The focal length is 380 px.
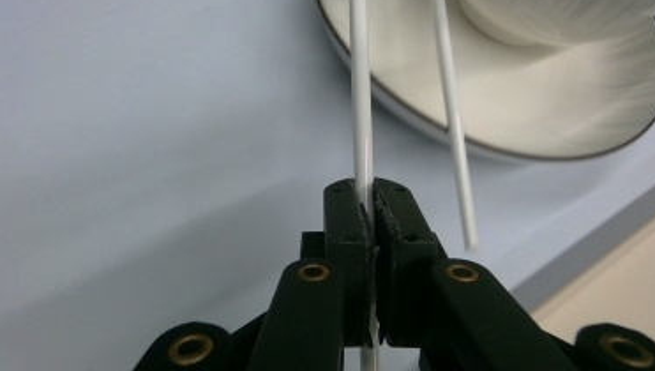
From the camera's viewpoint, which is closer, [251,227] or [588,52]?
[251,227]

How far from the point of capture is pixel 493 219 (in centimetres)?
17.2

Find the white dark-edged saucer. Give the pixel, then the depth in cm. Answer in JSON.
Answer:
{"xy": [521, 106], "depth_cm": 18.9}

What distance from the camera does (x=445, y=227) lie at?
0.167 metres

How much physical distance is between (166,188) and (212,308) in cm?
5.0

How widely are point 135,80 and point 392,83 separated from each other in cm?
11.5

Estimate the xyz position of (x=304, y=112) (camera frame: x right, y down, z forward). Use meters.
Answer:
(-0.010, -0.033, 0.175)

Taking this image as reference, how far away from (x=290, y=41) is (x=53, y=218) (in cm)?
12.7

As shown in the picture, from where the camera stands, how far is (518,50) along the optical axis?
20.1cm

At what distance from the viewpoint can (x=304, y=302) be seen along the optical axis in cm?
6.3

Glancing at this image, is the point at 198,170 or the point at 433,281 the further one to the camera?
the point at 198,170

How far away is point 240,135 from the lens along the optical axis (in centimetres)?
16.6

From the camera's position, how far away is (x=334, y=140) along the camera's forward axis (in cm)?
17.2

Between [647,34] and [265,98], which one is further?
[647,34]

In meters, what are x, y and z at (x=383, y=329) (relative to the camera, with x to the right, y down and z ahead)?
(0.012, 0.031, 0.083)

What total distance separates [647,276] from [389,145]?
0.131 meters

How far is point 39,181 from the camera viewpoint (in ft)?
0.476

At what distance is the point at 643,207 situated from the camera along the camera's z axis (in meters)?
0.186
